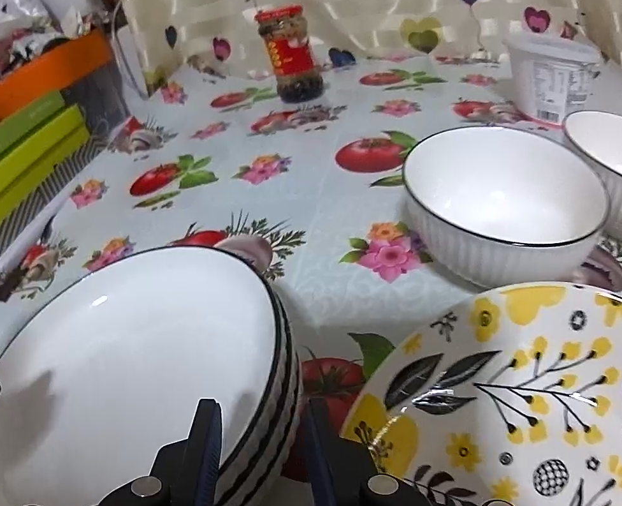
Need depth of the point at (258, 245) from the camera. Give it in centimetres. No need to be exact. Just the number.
29

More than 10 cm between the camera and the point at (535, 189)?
yes

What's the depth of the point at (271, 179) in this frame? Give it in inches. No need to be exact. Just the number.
14

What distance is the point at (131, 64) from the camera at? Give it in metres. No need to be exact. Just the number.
0.68

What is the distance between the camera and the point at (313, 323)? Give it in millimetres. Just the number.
220

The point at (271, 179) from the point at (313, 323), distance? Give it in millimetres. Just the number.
178

